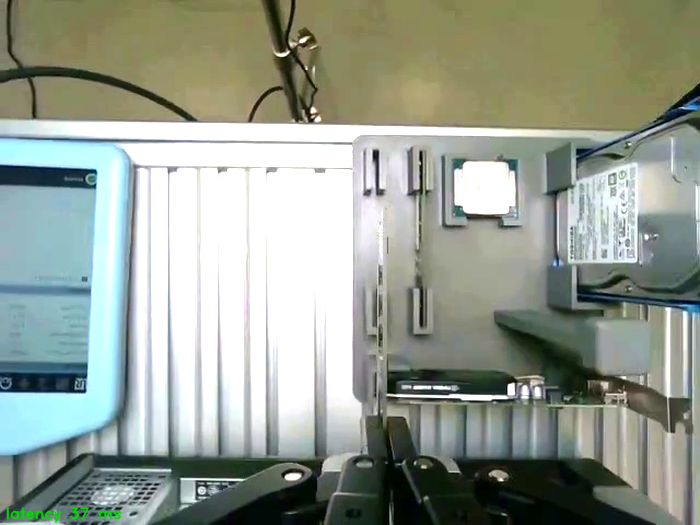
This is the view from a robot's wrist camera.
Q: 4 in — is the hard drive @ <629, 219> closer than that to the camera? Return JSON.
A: {"estimate": false}
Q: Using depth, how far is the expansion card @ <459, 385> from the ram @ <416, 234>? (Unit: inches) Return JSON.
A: {"estimate_in": 4.9}
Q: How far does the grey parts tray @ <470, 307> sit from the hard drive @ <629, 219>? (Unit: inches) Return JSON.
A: {"estimate_in": 5.2}
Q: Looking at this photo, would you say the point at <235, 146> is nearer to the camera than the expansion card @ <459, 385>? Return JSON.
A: {"estimate": false}
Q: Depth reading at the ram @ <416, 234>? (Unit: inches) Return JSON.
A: {"estimate_in": 13.7}
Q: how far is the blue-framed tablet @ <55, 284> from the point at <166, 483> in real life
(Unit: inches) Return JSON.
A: {"estimate_in": 6.7}
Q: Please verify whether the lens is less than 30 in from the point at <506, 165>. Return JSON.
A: {"estimate": true}
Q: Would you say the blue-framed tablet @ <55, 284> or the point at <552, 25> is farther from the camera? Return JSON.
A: {"estimate": "point at <552, 25>"}
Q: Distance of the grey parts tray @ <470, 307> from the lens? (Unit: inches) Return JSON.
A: {"estimate_in": 13.9}
